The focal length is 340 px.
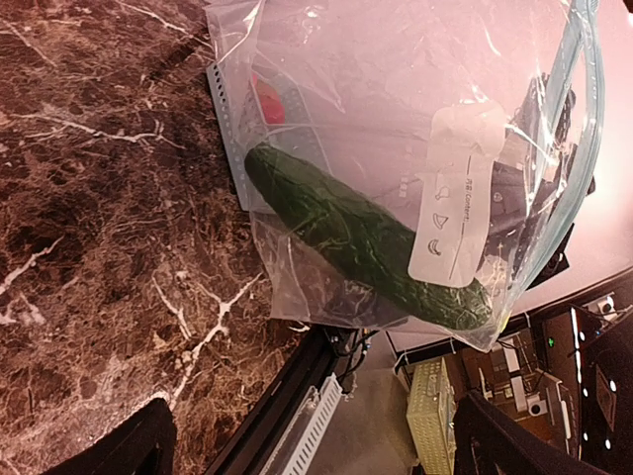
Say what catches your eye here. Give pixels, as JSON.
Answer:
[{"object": "red fruit", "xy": [268, 99]}, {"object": "long dark-green vegetable", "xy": [366, 238]}]

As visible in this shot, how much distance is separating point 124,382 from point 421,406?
0.68m

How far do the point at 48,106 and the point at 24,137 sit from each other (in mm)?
47

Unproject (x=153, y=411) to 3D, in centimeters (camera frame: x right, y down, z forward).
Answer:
(-4.5, 5.0, 8.3)

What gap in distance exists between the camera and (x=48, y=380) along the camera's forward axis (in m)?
0.17

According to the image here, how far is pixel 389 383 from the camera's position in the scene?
28.91 inches

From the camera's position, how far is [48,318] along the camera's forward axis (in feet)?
0.64

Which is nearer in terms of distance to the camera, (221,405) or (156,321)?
(156,321)

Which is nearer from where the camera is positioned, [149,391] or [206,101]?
[149,391]

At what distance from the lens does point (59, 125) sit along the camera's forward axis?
0.808 feet

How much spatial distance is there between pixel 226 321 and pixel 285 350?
113 mm

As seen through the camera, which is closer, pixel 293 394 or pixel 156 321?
pixel 156 321

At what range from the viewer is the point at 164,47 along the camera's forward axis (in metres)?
0.43

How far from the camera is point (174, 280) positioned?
32.2 centimetres

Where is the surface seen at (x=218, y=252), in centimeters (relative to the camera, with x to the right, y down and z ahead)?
(-10.8, 1.7, 39.7)

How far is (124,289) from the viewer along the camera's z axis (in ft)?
0.87

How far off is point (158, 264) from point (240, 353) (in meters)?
0.14

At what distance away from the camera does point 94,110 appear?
288 mm
